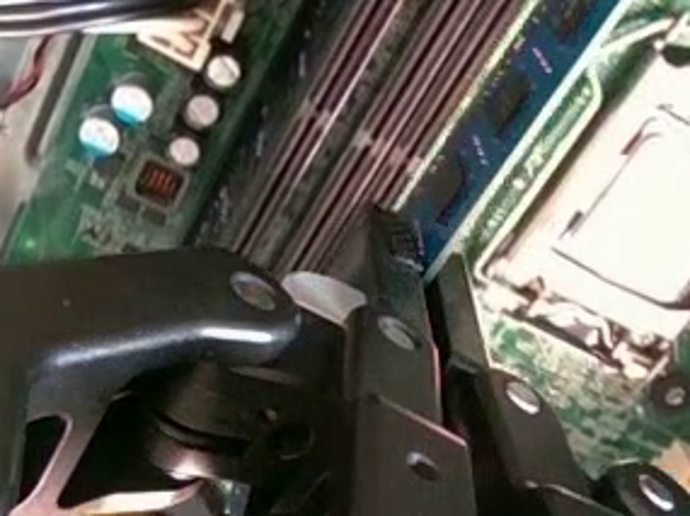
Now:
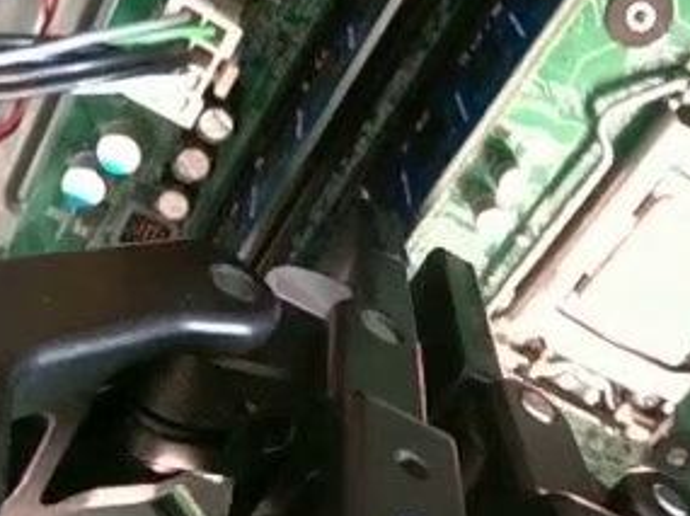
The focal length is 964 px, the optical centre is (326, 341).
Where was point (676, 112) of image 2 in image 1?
[662, 52]
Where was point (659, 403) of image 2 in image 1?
[655, 341]
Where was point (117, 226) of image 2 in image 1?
[132, 177]
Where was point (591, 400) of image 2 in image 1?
[590, 341]
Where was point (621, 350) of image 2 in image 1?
[616, 288]
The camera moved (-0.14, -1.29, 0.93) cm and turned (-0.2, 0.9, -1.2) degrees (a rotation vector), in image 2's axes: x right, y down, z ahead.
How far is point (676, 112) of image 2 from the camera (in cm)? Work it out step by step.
Same point in image 1: (662, 52)
Lens distortion: small
Corrected for the turn = (662, 52) rotated by (0.2, -0.9, 1.2) degrees = (651, 57)
Disparity in y = 57 − 112 = -55 px
Pixels from centre = 57 − 341 = -284 px
Depth = (focal length × move down − pixels from centre × move ahead) / disparity = (964 × (-1.29) − (-284) × 0.93) / (-55) = (-1243.56 − (-264.12)) / (-55) = -979.44 / (-55) = 17.8 cm
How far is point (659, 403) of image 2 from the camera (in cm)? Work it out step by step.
Same point in image 1: (655, 341)
Lens distortion: small
Corrected for the turn = (655, 341) rotated by (0.2, -0.9, 1.2) degrees = (638, 344)
Disparity in y = 344 − 403 = -59 px
Pixels from centre = 344 − 341 = 3 px
Depth = (focal length × move down − pixels from centre × move ahead) / disparity = (964 × (-1.29) − 3 × 0.93) / (-59) = (-1243.56 − 2.79) / (-59) = -1246.35 / (-59) = 21.1 cm
